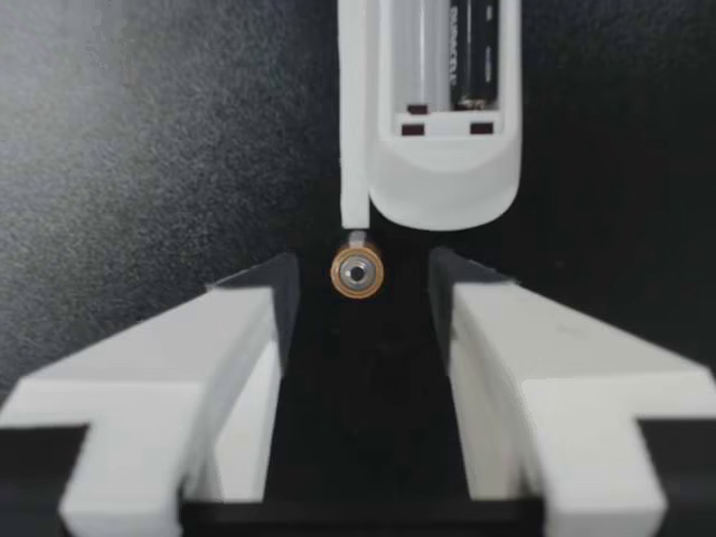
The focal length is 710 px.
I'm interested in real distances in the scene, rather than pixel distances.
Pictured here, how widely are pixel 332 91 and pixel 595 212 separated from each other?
94mm

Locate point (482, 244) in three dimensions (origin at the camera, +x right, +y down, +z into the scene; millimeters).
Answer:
(42, -11, 234)

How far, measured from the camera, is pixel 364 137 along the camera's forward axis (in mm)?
227

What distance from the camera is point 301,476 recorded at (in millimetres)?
246

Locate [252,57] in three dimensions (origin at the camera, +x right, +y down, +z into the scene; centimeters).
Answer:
(-3.2, -7.0, 22.6)

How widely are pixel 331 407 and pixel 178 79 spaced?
0.119 metres

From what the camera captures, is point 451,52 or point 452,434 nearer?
point 451,52

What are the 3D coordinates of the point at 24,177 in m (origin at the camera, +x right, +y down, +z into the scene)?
(-0.107, -0.033, 0.231)

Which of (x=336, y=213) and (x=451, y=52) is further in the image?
(x=336, y=213)

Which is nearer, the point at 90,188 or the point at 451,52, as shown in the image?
the point at 451,52

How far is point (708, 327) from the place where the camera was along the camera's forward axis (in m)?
0.238

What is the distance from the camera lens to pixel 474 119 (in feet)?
0.674

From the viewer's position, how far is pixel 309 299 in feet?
0.775

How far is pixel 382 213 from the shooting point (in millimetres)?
232

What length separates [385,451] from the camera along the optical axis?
24.4 cm

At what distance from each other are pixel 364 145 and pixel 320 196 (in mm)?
21

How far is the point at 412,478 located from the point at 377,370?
0.132 ft

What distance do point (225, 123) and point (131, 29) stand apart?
1.63 inches

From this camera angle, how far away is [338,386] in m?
0.241

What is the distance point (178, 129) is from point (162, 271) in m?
0.047

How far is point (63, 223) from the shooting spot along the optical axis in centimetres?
23.3
